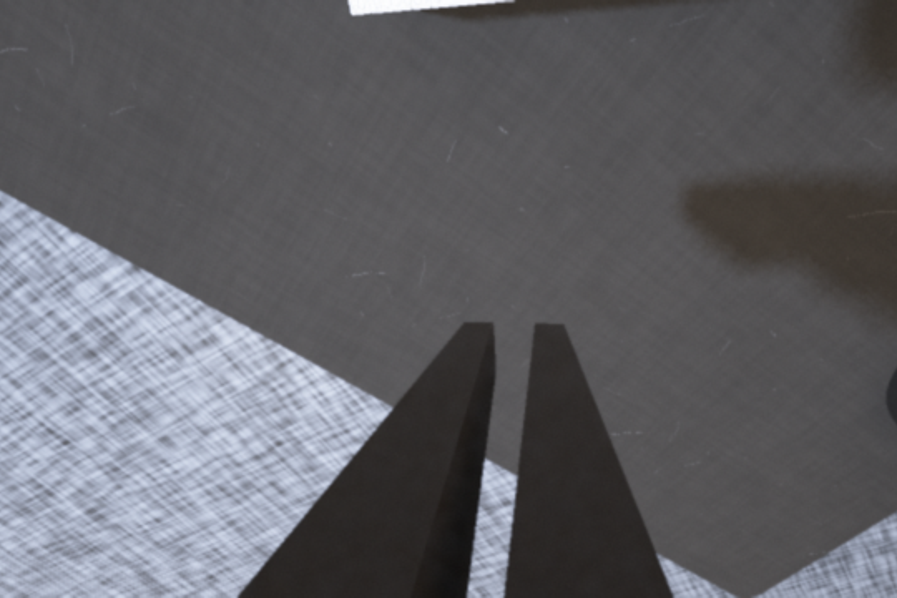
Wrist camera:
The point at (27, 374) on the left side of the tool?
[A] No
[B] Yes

B

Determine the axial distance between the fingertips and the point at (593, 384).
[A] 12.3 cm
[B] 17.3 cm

B

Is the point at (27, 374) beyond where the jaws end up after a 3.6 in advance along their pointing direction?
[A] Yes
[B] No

A

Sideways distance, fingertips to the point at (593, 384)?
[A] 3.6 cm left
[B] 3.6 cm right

B

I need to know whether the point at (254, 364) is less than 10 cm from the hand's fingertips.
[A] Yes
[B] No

B

